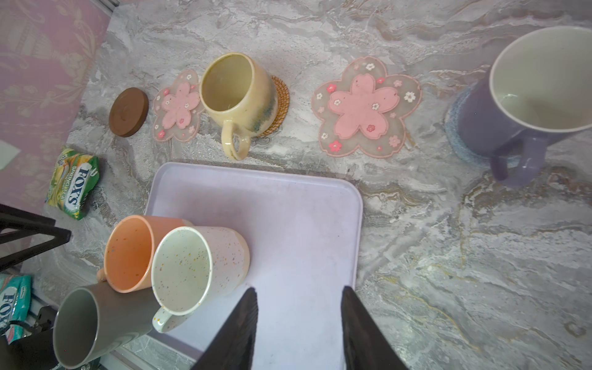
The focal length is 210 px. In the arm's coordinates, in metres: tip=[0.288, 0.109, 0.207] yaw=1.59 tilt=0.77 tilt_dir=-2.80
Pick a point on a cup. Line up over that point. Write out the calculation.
Cup: pixel (237, 88)
Going straight down, the gripper lands at: (340, 261)
Error right in the picture ~ -0.138 m
Error up in the picture ~ 0.236 m
Picture right, in the arm's axes = (cos(yaw), sin(yaw)) = (cos(1.59), sin(1.59)) = (-0.019, 1.000)
Picture up, in the arm's axes = (-sin(yaw), cos(yaw)) = (-1.000, -0.019)
Move = error right * picture right + error up * picture up = -0.138 * (-0.019, 1.000) + 0.236 * (-1.000, -0.019) = (-0.233, -0.142) m
Target = tip + move = (0.288, 0.109) + (-0.233, -0.142) = (0.055, -0.033) m
Length of the move = sqrt((-0.233)**2 + (-0.142)**2) = 0.273 m
Lined up before moving (within 0.02 m)? 0.273 >= 0.02, so no
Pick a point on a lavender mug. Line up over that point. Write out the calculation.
Lavender mug: pixel (527, 107)
Going straight down, the gripper lands at: (340, 261)
Error right in the picture ~ 0.221 m
Error up in the picture ~ 0.165 m
Picture right, in the arm's axes = (cos(yaw), sin(yaw)) = (cos(1.59), sin(1.59)) = (-0.019, 1.000)
Picture up, in the arm's axes = (-sin(yaw), cos(yaw)) = (-1.000, -0.019)
Move = error right * picture right + error up * picture up = 0.221 * (-0.019, 1.000) + 0.165 * (-1.000, -0.019) = (-0.169, 0.218) m
Target = tip + move = (0.288, 0.109) + (-0.169, 0.218) = (0.119, 0.327) m
Length of the move = sqrt((-0.169)**2 + 0.218**2) = 0.276 m
Lined up before moving (within 0.02 m)? 0.276 >= 0.02, so no
